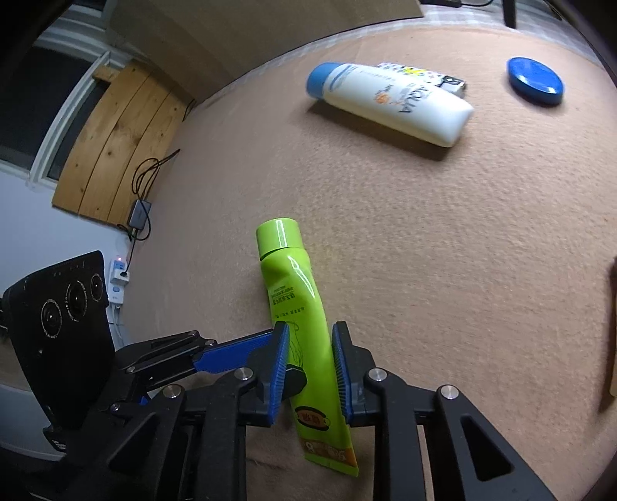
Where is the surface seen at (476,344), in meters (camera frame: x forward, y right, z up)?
(0.089, 0.080, -0.037)

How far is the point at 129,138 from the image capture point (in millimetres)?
415

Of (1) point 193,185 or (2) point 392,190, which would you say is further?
(1) point 193,185

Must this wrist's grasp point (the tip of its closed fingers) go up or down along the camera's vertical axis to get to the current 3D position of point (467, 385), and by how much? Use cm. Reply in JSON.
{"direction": "down", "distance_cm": 2.1}

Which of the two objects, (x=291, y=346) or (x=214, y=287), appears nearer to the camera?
(x=291, y=346)

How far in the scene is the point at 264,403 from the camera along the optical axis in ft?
0.223

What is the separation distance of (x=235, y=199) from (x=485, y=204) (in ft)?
0.706

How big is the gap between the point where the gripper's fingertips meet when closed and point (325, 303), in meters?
0.022

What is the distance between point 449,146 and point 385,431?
14.1 centimetres

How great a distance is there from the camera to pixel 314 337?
0.114 meters

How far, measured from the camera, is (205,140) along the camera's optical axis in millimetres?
334

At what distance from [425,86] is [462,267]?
11.3 centimetres

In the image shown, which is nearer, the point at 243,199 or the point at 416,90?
the point at 416,90

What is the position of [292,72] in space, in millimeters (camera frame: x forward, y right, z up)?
(238, -23, 260)

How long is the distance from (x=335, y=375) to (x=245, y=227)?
0.487 ft

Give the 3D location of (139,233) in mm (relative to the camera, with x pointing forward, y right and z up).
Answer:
(457, -405, 80)

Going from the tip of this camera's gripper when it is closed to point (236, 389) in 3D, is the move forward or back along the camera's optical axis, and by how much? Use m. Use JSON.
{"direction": "back", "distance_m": 0.059}

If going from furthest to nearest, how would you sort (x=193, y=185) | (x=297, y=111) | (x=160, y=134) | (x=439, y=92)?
(x=160, y=134) → (x=193, y=185) → (x=297, y=111) → (x=439, y=92)

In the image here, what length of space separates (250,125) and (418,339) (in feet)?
0.951

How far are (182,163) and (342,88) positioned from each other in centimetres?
36.1

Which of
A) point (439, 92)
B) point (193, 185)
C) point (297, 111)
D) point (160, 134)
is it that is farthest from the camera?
point (160, 134)

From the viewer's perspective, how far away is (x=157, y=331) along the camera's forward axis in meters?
0.291

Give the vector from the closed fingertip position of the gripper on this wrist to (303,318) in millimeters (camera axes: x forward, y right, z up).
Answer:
(-13, -4, 11)

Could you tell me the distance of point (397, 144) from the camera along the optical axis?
0.135 metres

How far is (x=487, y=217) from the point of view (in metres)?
0.097

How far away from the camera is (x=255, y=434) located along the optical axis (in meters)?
0.151

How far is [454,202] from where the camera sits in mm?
109
